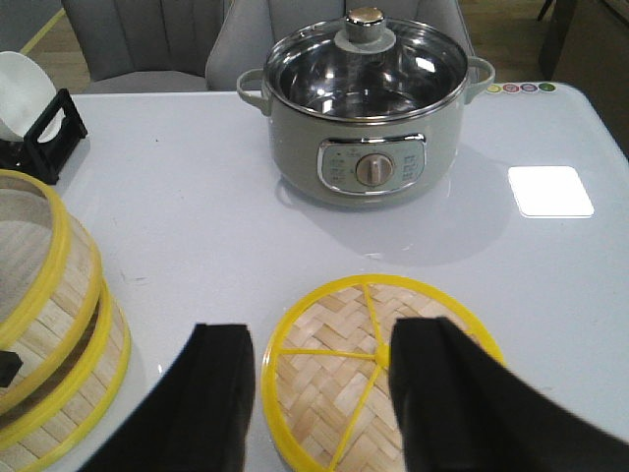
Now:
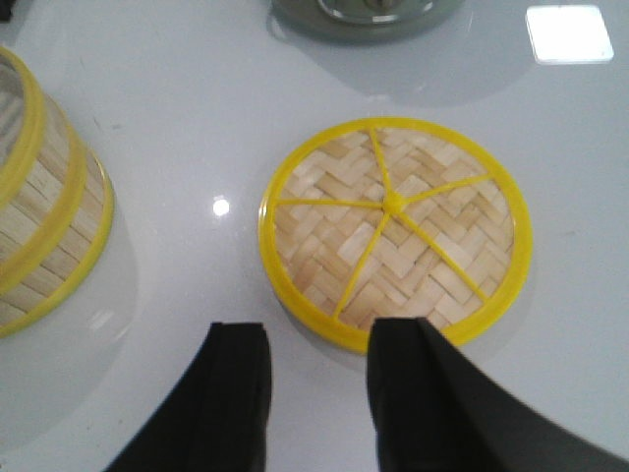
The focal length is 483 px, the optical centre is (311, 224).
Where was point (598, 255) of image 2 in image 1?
[576, 409]
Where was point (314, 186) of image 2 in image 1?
[314, 337]
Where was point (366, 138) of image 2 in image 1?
[359, 293]
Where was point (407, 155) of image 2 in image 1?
[396, 310]
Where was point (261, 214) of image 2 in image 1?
[265, 363]
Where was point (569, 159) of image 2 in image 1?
[543, 317]
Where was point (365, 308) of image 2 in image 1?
[359, 460]
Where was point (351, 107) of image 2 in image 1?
[347, 264]
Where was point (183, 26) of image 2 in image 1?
[204, 192]
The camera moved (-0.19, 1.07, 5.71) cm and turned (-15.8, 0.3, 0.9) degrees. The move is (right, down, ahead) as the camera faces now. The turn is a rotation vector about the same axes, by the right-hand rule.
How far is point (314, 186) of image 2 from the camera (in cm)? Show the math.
Same point in image 1: (314, 337)
Lens distortion: small
With the camera's turn undone = (314, 337) rotated by (15.8, -0.3, -0.9) degrees = (312, 202)
Parallax in y = 202 - 186 = 16 px
Pixels from centre = 202 - 224 = -22 px
Depth = (focal length * move down - pixels from centre * move ahead) / parallax = (483 * 1.07 - (-22) * 5.71) / 16 = (516.81 - (-125.62)) / 16 = 642.43 / 16 = 40.2 cm
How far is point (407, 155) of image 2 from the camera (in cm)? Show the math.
Same point in image 1: (396, 310)
Lens distortion: small
With the camera's turn undone = (396, 310) rotated by (15.8, -0.3, -0.9) degrees = (393, 174)
Parallax in y = 174 - 155 = 19 px
Pixels from centre = 174 - 224 = -50 px
Depth = (focal length * move down - pixels from centre * move ahead) / parallax = (483 * 1.07 - (-50) * 5.71) / 19 = (516.81 - (-285.5)) / 19 = 802.31 / 19 = 42.2 cm
